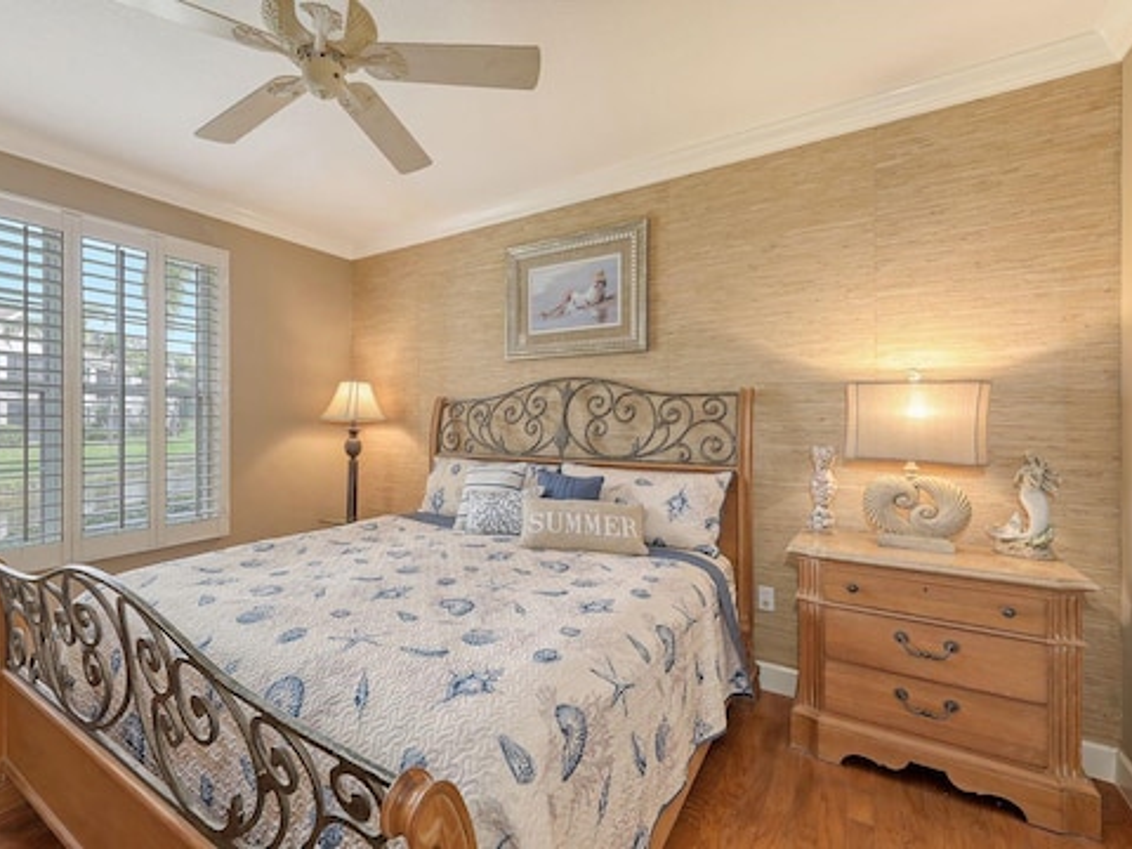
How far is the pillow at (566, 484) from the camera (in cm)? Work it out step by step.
Edge pixels: (536, 482), (603, 487)
Actual size ~ 33.0 cm
Apparent size = sqrt((603 - 536)**2 + (487 - 482)**2) = 67 px
Focal length ~ 560 px
Distance from the camera = focal length * actual size / apparent size = 560 * 33.0 / 67 = 275.8 cm
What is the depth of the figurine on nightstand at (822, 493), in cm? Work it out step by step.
Edge pixels: (823, 445), (822, 531)
Actual size ~ 37.8 cm
Apparent size = sqrt((823 - 822)**2 + (531 - 445)**2) = 86 px
Distance from the camera = focal length * actual size / apparent size = 560 * 37.8 / 86 = 246.1 cm
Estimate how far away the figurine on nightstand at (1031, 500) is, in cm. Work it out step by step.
Edge pixels: (1028, 453), (1022, 556)
Actual size ~ 36.8 cm
Apparent size = sqrt((1028 - 1022)**2 + (556 - 453)**2) = 103 px
Distance from the camera = focal length * actual size / apparent size = 560 * 36.8 / 103 = 200.1 cm
